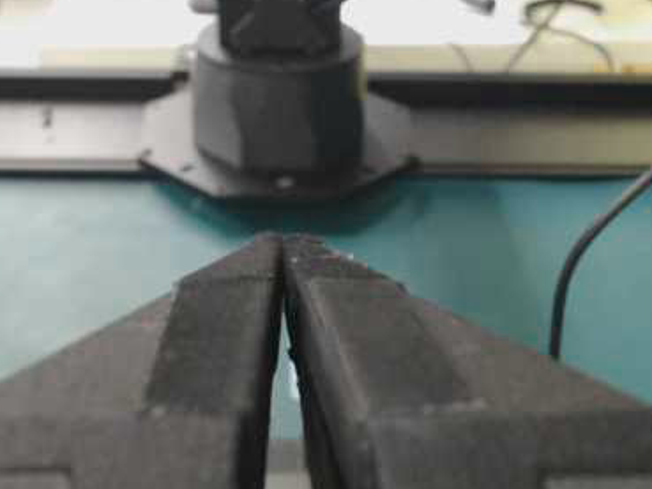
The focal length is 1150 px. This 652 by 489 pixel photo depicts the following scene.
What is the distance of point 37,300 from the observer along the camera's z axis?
0.591 metres

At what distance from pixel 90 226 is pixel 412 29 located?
1.675 ft

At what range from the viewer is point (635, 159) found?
748 millimetres

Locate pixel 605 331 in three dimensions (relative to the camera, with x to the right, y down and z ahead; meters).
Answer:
(0.139, 0.043, 0.582)

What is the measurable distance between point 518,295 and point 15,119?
38.9cm

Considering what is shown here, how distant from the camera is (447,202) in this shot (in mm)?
685

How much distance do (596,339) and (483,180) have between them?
6.55 inches

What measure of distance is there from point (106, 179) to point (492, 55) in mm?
459

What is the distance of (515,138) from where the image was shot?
77.0 centimetres

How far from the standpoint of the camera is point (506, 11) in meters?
1.133

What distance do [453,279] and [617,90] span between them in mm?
284

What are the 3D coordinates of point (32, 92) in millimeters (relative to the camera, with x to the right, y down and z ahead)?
(-214, -111, 828)

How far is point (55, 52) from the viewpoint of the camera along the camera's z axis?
1028mm

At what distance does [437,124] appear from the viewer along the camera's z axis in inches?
30.93

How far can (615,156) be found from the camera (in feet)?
2.459

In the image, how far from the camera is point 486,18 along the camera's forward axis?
3.659 ft

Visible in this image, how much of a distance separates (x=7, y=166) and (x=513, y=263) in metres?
0.316

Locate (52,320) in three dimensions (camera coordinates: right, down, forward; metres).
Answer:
(-0.139, 0.038, 0.576)
